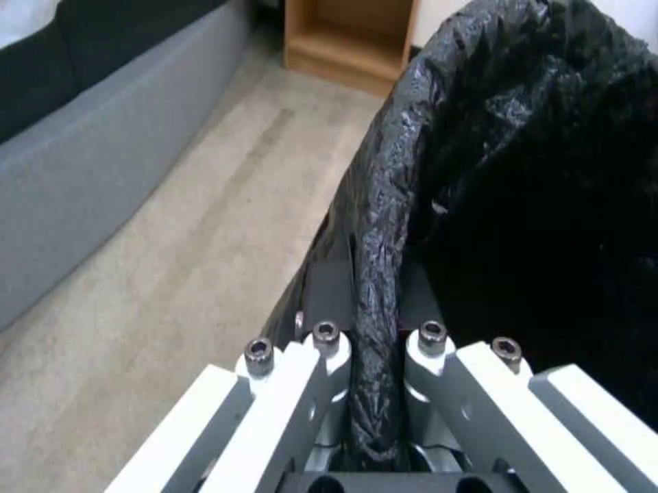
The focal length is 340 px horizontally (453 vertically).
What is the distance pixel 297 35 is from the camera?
3.820 ft

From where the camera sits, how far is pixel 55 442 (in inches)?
16.77

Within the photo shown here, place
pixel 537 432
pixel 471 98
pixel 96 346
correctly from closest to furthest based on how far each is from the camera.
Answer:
1. pixel 537 432
2. pixel 471 98
3. pixel 96 346

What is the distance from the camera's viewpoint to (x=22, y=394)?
1.491ft

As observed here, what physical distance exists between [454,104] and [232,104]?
0.944 meters

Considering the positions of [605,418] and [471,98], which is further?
[471,98]

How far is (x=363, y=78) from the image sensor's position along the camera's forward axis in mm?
1114

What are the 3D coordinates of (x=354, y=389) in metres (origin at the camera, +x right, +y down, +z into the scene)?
(0.007, 0.029, 0.093)

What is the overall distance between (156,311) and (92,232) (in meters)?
0.170

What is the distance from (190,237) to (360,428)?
0.639 meters

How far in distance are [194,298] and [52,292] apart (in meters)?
0.224

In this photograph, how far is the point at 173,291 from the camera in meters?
0.582

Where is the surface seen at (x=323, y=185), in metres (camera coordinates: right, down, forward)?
(-0.019, -0.117, 0.811)

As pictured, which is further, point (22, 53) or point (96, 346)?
point (96, 346)

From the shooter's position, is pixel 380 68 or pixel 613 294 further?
pixel 380 68

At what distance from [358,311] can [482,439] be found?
1.56 inches

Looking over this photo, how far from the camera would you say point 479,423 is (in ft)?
0.242

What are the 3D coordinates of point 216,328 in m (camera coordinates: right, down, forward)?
(-0.187, 0.096, 0.552)

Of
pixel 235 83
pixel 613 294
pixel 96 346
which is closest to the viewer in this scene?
pixel 613 294

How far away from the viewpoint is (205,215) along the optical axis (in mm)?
699

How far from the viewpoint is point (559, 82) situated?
14.9cm

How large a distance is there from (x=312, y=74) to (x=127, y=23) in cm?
65.5

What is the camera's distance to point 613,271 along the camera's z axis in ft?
0.636
